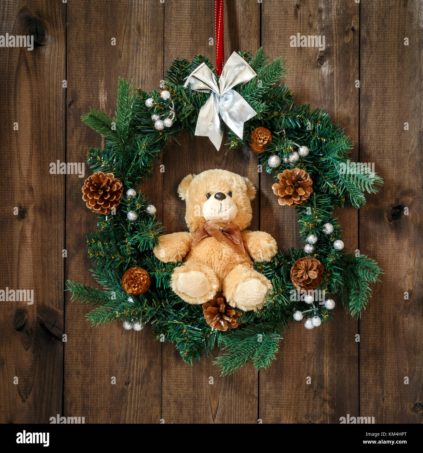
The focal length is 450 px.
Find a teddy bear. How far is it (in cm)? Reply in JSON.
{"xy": [218, 242], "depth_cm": 59.9}
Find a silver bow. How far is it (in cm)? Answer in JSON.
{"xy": [221, 98], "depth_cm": 60.1}
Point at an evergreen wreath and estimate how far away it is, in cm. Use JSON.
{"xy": [143, 229], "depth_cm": 59.1}
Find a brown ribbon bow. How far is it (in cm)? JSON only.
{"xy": [221, 235], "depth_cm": 59.3}
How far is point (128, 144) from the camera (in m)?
0.61
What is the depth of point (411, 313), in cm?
65.6
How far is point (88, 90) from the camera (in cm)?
65.0
